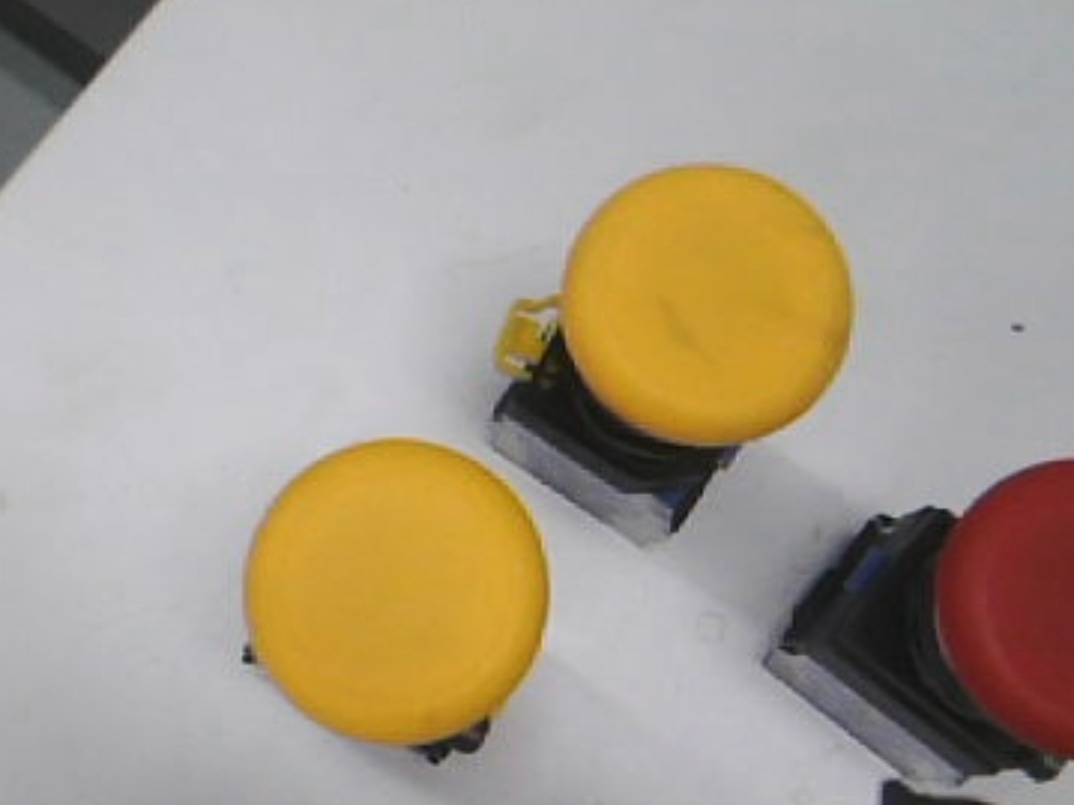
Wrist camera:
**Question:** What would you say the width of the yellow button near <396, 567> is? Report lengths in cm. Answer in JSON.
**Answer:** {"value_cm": 3.7}

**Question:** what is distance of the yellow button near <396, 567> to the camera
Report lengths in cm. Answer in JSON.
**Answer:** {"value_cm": 18.1}

